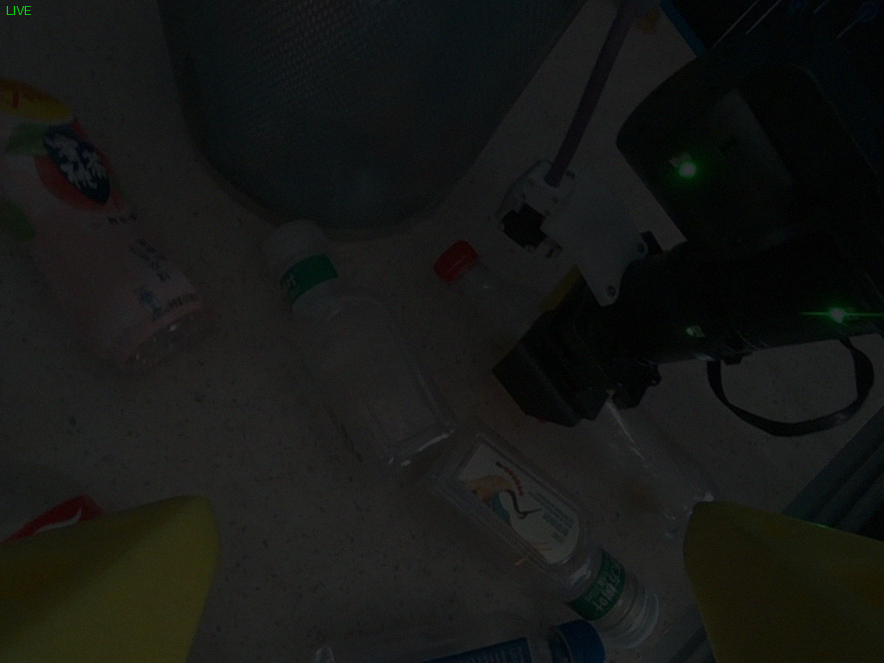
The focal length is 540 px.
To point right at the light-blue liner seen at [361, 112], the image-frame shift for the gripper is up.
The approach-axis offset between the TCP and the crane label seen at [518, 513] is 150 mm.
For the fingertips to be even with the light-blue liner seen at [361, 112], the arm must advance 221 mm.
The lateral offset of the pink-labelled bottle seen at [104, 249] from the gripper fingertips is 178 mm left.
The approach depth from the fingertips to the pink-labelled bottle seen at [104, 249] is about 191 mm.
